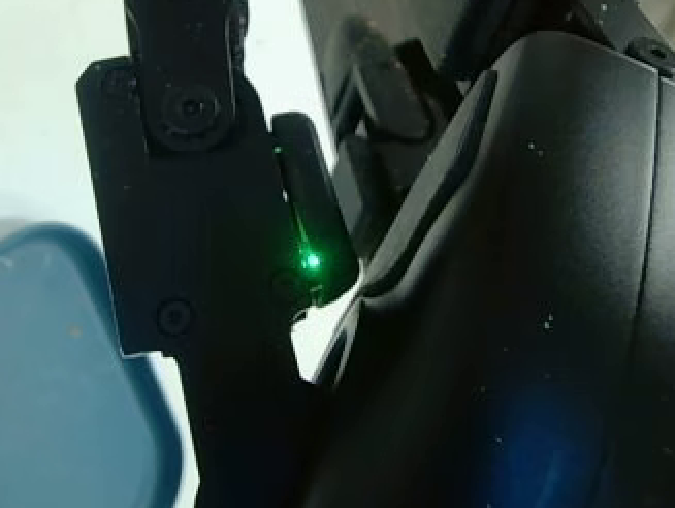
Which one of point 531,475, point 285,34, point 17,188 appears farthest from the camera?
point 285,34

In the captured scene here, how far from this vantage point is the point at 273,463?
7.3 centimetres

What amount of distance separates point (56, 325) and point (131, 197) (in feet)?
0.734

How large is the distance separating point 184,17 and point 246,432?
0.049 metres

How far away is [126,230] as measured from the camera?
7.3 centimetres

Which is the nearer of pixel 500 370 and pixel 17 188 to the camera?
pixel 500 370

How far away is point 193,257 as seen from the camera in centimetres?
7.3

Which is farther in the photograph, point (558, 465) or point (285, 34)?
point (285, 34)

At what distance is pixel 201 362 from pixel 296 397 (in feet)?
0.038

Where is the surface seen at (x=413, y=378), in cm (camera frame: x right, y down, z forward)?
(0.8, 1.2, 6.3)

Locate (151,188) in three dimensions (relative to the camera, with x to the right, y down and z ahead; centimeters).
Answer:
(-2.2, -0.8, 7.3)

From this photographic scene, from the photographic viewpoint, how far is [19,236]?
25.3cm

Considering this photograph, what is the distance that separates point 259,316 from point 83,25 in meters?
0.274

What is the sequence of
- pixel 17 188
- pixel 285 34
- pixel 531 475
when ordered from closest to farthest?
pixel 531 475, pixel 17 188, pixel 285 34

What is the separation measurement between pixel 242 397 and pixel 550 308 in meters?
0.035

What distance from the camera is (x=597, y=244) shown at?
64 mm

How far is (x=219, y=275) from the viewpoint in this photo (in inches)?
2.90

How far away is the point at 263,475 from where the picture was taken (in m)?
0.073

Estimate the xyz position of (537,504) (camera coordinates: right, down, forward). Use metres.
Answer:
(0.018, 0.022, 0.058)

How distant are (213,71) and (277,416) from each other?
1.62 inches

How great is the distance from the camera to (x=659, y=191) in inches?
2.70

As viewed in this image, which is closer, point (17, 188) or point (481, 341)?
point (481, 341)

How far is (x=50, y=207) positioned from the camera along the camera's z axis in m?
0.274
